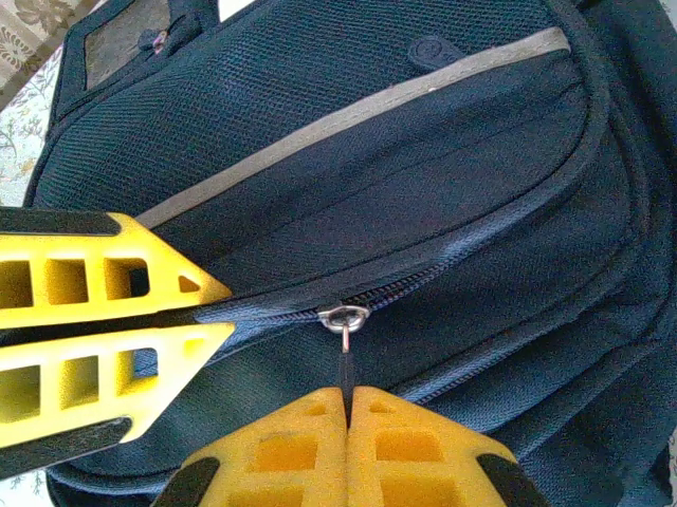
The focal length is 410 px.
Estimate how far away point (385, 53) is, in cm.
14.4
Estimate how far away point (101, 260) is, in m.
0.097
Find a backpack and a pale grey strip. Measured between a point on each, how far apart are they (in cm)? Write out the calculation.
Backpack: at (423, 190), depth: about 12.4 cm
Pale grey strip: at (366, 108), depth: about 13.7 cm
Gap across the image: about 3.4 cm
Depth gap = 13.7 - 12.4 = 1.3 cm
Straight-line distance = sqrt(gap across the image^2 + depth gap^2) = sqrt(3.4^2 + 1.3^2) = 3.6 cm
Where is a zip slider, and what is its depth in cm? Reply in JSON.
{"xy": [344, 316], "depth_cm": 10.9}
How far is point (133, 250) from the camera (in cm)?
10.2
